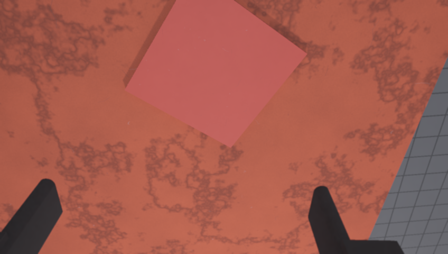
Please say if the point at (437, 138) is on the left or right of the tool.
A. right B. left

A

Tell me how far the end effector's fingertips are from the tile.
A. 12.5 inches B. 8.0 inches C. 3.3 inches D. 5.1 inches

C

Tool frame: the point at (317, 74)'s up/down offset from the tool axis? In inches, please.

0.6 inches up

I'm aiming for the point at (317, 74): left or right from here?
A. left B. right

B

